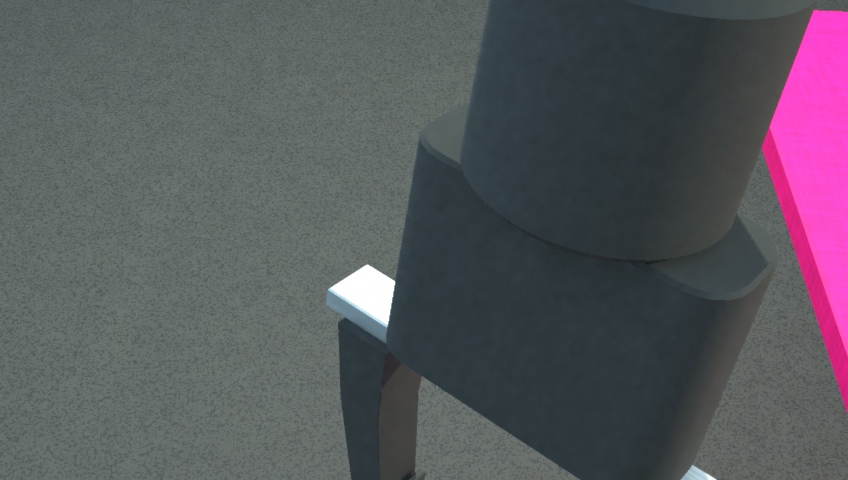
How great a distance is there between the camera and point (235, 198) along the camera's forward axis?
2.203 meters

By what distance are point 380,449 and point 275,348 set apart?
161.0cm

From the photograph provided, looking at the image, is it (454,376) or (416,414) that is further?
(416,414)

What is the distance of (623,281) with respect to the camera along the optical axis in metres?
0.213

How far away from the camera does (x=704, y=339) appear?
0.211m

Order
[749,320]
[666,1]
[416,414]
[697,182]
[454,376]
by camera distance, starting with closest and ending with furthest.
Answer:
[666,1], [697,182], [749,320], [454,376], [416,414]

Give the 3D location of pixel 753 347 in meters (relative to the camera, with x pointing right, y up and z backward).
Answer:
(0.563, -0.184, -1.911)

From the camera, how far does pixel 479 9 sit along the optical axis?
2.832 meters

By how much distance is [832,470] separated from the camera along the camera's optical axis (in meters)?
1.708

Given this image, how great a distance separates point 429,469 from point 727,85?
1554 mm

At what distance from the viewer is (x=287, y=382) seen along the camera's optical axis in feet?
5.987

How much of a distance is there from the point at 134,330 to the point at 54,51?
1.004m

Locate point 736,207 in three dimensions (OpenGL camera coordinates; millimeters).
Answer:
(60, 6, -213)

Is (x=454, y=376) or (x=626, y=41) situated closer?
(x=626, y=41)

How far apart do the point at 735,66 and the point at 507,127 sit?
4.1 cm

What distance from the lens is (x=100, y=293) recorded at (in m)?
1.981

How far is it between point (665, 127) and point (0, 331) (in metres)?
1.884

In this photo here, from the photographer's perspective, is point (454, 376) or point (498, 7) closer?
point (498, 7)

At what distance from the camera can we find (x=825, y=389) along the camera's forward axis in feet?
6.032

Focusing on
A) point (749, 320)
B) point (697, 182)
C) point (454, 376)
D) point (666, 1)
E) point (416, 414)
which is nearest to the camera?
point (666, 1)

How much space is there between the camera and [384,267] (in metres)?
2.052

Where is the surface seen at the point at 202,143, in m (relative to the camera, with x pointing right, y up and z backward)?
(-0.465, 0.203, -2.347)

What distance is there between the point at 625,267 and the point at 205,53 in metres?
2.524
